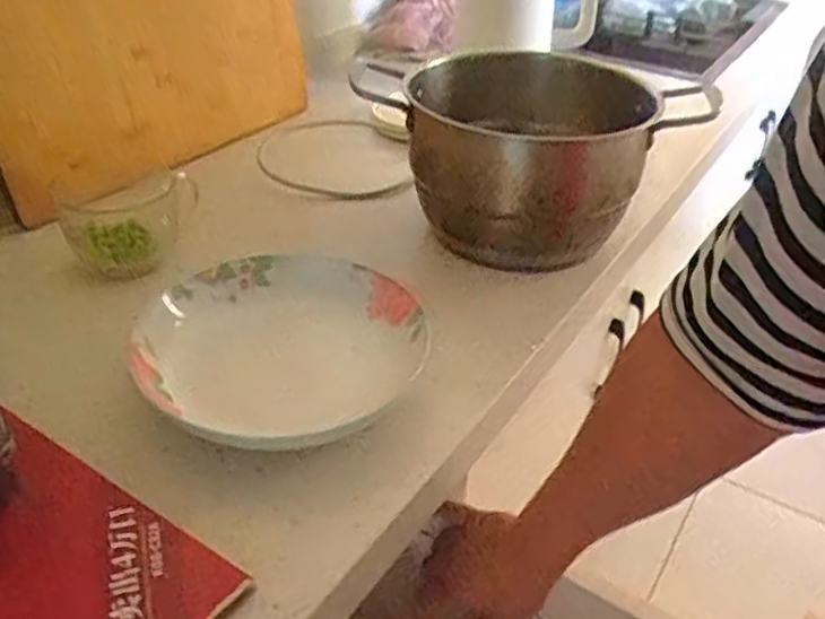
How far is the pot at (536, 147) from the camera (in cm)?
71.4
